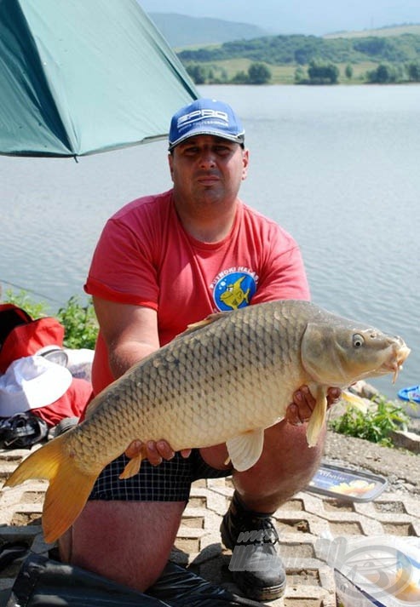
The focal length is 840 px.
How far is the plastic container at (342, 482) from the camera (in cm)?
305.9
